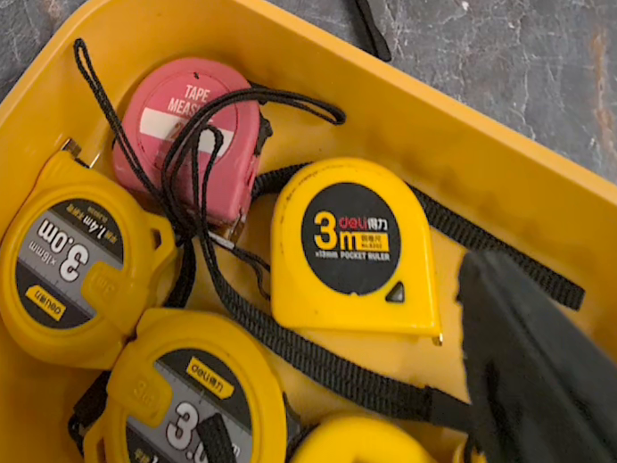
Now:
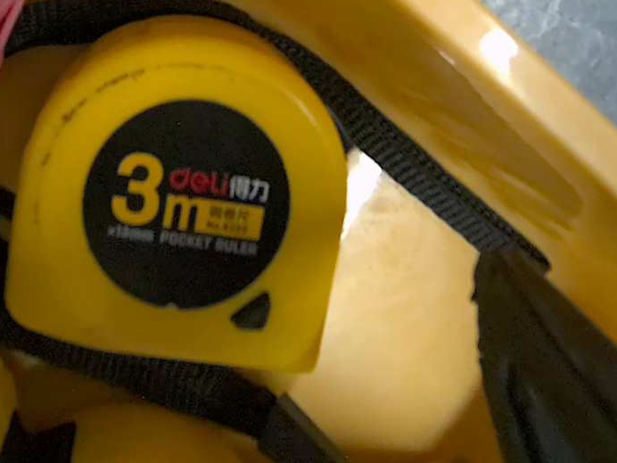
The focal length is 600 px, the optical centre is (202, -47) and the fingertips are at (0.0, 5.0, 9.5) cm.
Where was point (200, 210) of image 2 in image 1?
[357, 238]
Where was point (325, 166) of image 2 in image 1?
[412, 208]
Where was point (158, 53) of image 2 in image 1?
[322, 164]
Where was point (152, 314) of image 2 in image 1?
[344, 299]
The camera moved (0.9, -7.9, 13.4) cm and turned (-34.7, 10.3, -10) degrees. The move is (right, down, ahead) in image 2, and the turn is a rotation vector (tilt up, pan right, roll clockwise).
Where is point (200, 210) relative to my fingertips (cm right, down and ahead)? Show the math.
Same point in image 1: (357, 238)
Lens distortion: small
With the camera's turn undone = (357, 238) rotated by (34.7, -10.3, 10) degrees = (219, -136)
Parallax in y = -136 - 210 = -346 px
Pixels from centre = -136 - (-47) = -89 px
Depth = (focal length · move down - pixels from centre · move ahead) / parallax = (600 · (-7.9) - (-89) · 13.4) / (-346) = (-4740 - (-1192.6)) / (-346) = -3547.4 / (-346) = 10.3 cm
Right of the camera ≈ 0.0 cm
Down from the camera ≈ 4.1 cm
From the fingertips = (right, down, depth) - fingertips = (0.0, 4.1, 10.3) - (0.0, 5.0, 9.5) = (0.0, -0.9, 0.8) cm
If I closed now, would that point be between the fingertips? maybe
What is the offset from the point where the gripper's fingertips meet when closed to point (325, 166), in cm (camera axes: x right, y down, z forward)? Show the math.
Same point in image 1: (412, 208)
Lens distortion: small
With the camera's turn undone = (412, 208) rotated by (34.7, -10.3, 10) degrees = (273, -152)
Parallax in y = -152 - 166 = -318 px
Pixels from centre = -152 - (-47) = -105 px
Depth = (focal length · move down - pixels from centre · move ahead) / parallax = (600 · (-7.9) - (-105) · 13.4) / (-318) = (-4740 - (-1407)) / (-318) = -3333 / (-318) = 10.5 cm
Right of the camera ≈ 2.2 cm
Down from the camera ≈ 3.5 cm
From the fingertips = (right, down, depth) - fingertips = (2.2, 3.5, 10.5) - (0.0, 5.0, 9.5) = (2.2, -1.5, 1.0) cm
If I closed now, would that point be between the fingertips? no
